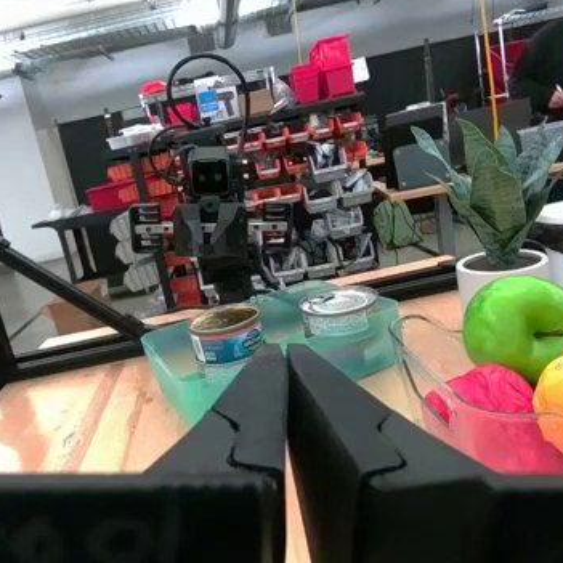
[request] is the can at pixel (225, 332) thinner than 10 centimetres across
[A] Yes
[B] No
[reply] [A] Yes
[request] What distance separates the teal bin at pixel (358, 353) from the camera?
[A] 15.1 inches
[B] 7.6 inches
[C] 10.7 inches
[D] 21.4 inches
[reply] [D] 21.4 inches
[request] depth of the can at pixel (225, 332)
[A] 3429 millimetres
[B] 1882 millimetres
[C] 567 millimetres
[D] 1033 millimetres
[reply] [C] 567 millimetres
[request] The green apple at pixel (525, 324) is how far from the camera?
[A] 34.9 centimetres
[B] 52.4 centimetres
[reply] [A] 34.9 centimetres
